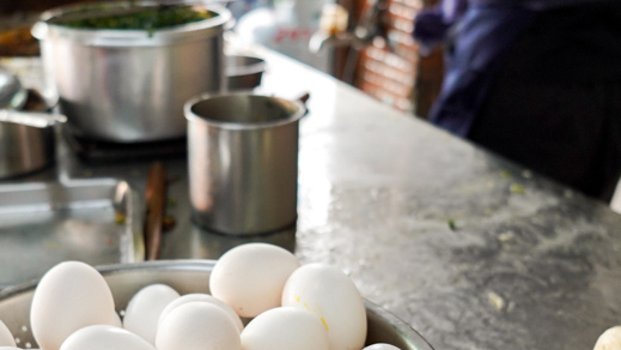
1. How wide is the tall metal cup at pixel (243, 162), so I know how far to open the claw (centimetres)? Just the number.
12.4
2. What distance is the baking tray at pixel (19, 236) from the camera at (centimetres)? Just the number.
99.9
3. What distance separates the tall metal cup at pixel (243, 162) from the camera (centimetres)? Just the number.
95.2
